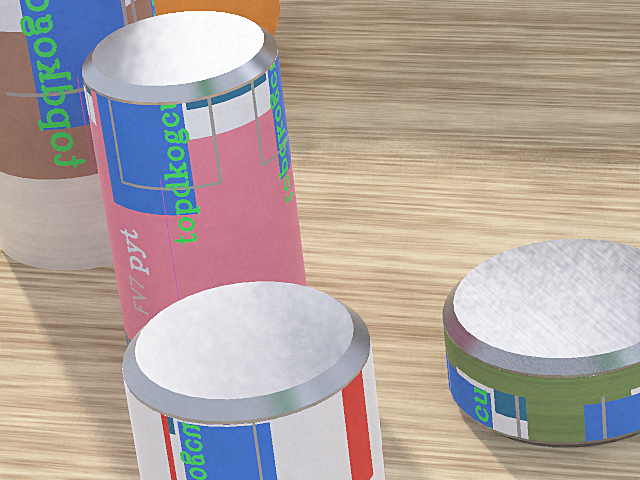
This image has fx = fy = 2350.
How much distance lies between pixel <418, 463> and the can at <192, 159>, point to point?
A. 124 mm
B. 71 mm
A
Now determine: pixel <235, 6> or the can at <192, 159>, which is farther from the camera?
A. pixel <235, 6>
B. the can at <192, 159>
A
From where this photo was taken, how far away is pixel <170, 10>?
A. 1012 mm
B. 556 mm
A
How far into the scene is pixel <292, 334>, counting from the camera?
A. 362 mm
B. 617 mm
B
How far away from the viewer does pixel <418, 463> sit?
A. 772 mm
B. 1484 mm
A
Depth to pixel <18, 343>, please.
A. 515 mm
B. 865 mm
B
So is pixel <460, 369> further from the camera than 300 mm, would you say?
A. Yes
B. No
A
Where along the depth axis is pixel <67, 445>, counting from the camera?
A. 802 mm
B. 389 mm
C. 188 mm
A
